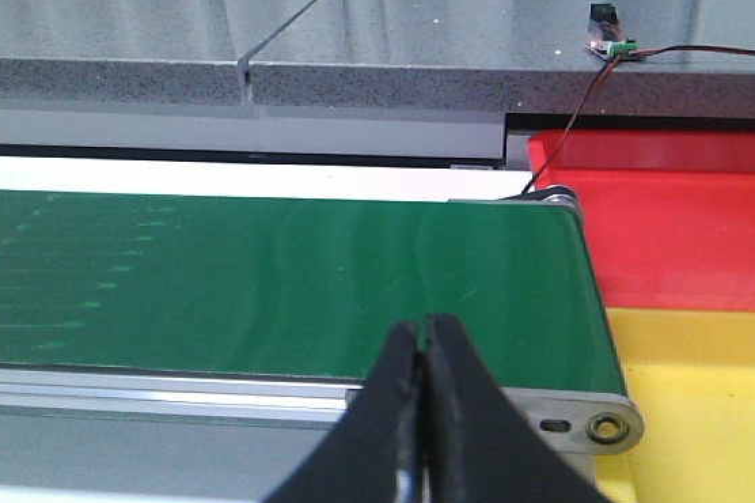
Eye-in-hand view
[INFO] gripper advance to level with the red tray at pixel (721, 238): 349 millimeters.
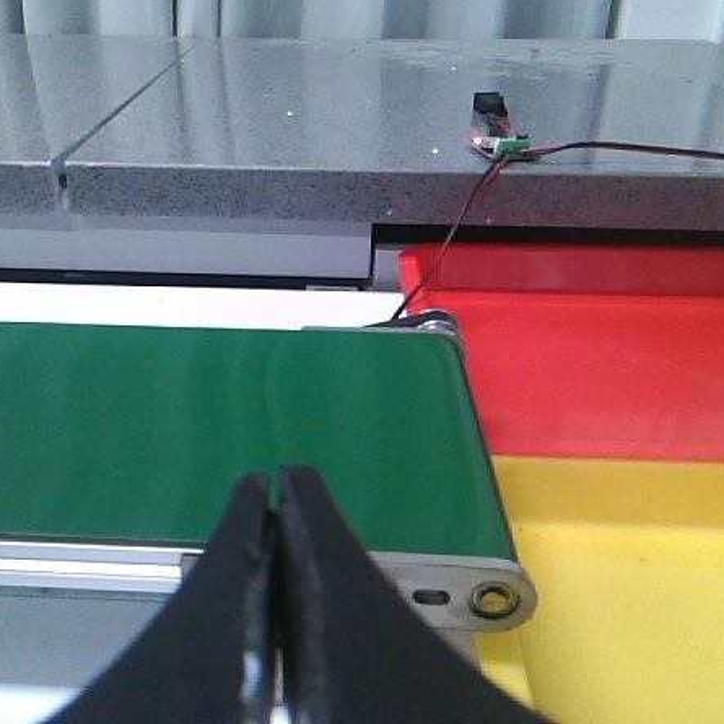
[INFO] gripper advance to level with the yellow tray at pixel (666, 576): 183 millimeters.
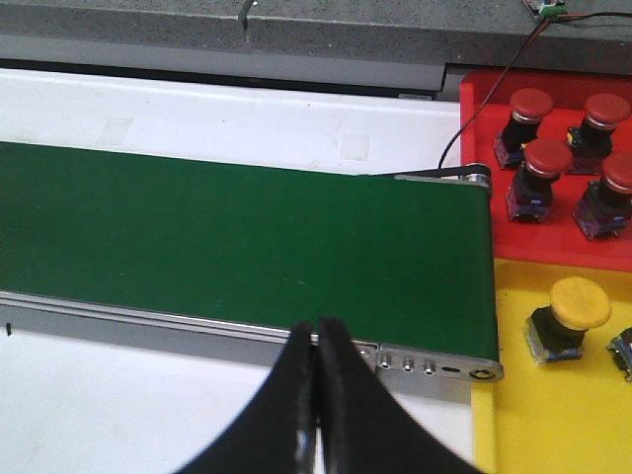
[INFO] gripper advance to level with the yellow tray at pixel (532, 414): 187 millimeters.
